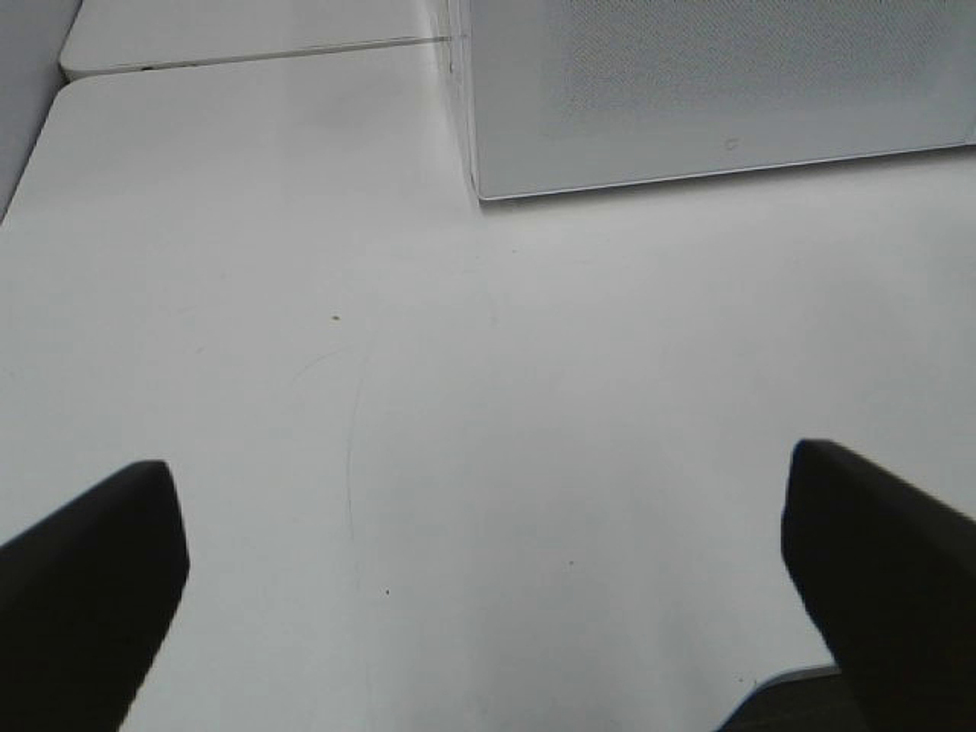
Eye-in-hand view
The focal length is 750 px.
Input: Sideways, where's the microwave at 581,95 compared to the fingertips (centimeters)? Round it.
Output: 6 cm to the right
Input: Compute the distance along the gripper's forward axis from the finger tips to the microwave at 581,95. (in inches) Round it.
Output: 15 in
